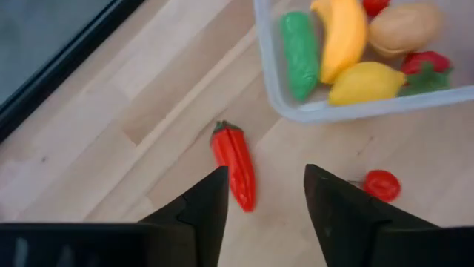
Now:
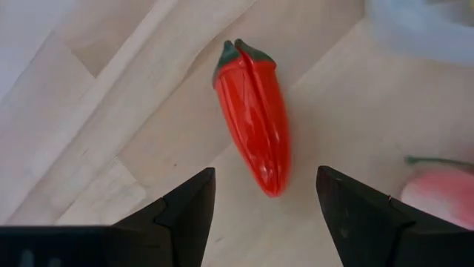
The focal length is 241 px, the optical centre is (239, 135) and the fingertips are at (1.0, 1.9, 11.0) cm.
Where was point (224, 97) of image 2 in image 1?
[216, 151]
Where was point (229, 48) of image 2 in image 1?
[219, 125]
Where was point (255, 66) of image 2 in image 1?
[232, 133]
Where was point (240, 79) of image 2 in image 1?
[224, 140]
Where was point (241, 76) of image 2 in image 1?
[225, 138]
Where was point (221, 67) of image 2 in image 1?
[214, 134]
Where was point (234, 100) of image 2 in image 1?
[222, 152]
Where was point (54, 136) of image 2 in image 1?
[103, 183]
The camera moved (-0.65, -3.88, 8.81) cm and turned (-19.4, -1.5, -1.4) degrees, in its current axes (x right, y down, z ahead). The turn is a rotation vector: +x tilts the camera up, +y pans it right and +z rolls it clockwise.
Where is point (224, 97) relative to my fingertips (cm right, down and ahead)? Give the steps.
Same point in image 1: (216, 151)
Lens distortion: small
Corrected for the turn = (216, 151) rotated by (19.4, 1.5, 1.4) degrees = (222, 67)
Parallax in y = 67 − 97 = -30 px
Pixels from centre = 67 − 135 = -68 px
Depth = (focal length × move down − pixels from centre × move ahead) ÷ parallax = (241 × (-3.88) − (-68) × 8.81) ÷ (-30) = (-935.08 − (-599.08)) ÷ (-30) = -336 ÷ (-30) = 11.2 cm
Right of the camera = (x − centre x) × depth ÷ focal length = (224 − 239) × 11.2 ÷ 241 = -0.7 cm
Down from the camera = (y − centre y) × depth ÷ focal length = (97 − 135) × 11.2 ÷ 241 = -1.8 cm
Offset = (right, down, depth) − fingertips = (-0.7, -1.8, 11.2) − (1.0, 1.9, 11.0) = (-1.7, -3.7, 0.2) cm
Between the fingers? no
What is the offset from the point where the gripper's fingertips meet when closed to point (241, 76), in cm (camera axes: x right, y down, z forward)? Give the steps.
Same point in image 1: (225, 138)
Lens distortion: small, but there's too little parallax to triangulate reliably
Estimated depth ≈ 11.0 cm
Right of the camera = (x − centre x) × depth ÷ focal length = (241 − 239) × 11.0 ÷ 241 = 0.1 cm
Down from the camera = (y − centre y) × depth ÷ focal length = (76 − 135) × 11.0 ÷ 241 = -2.7 cm
Offset = (right, down, depth) − fingertips = (0.1, -2.7, 11.0) − (1.0, 1.9, 11.0) = (-0.9, -4.6, 0.0) cm
Between the fingers? no
